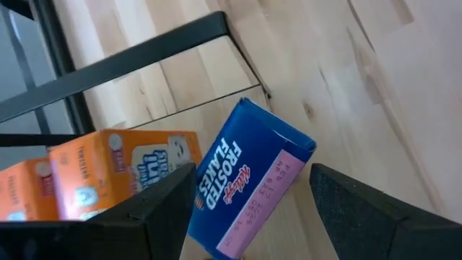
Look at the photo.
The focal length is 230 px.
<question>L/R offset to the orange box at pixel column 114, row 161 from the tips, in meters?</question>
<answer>Approximately 0.078 m left.</answer>
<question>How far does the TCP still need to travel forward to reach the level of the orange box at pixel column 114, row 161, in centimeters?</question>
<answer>Approximately 2.2 cm.</answer>
